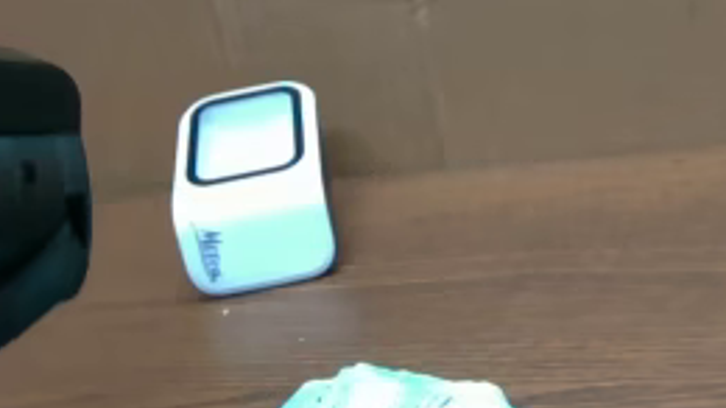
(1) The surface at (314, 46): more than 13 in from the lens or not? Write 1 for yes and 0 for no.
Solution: 1
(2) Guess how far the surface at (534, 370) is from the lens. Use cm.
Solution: Close to 42 cm.
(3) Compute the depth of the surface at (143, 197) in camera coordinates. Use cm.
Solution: 74 cm from the camera.
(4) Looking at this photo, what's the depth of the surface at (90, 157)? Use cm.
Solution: Estimated at 75 cm.
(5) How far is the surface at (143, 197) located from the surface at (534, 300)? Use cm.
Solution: I get 38 cm.
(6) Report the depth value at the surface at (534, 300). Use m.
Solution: Looks like 0.47 m.
